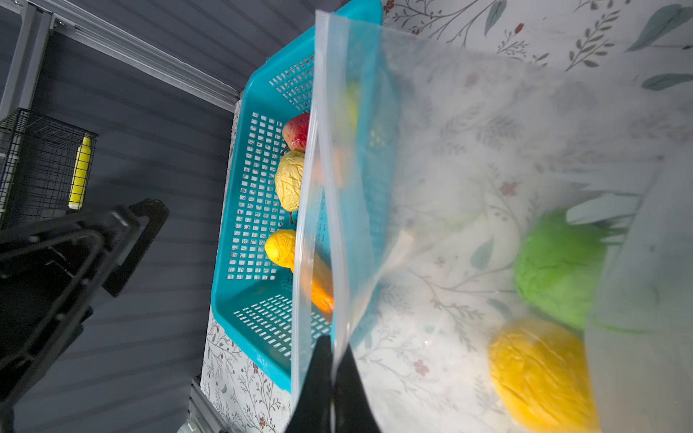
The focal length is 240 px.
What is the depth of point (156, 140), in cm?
59.9
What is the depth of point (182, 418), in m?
0.618
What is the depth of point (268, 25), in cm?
49.4
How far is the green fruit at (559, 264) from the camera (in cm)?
15.7
